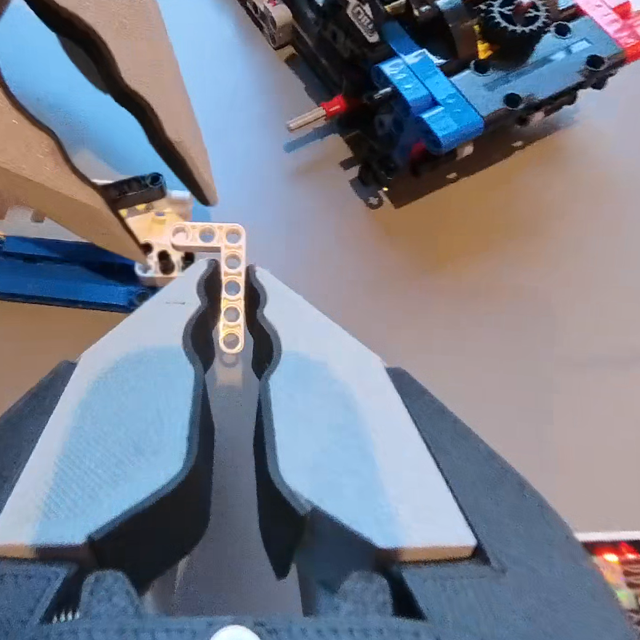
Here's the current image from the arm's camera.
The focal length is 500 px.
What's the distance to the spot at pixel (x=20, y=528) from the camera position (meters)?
0.060
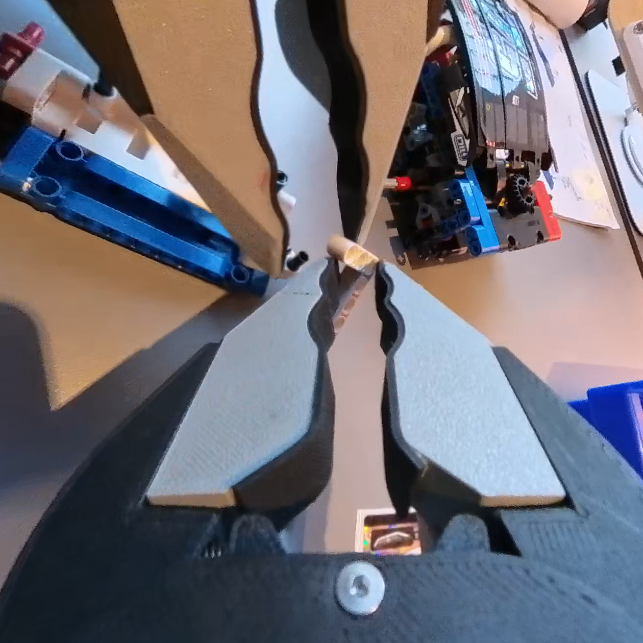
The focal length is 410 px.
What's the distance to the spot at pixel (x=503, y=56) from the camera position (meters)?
0.196
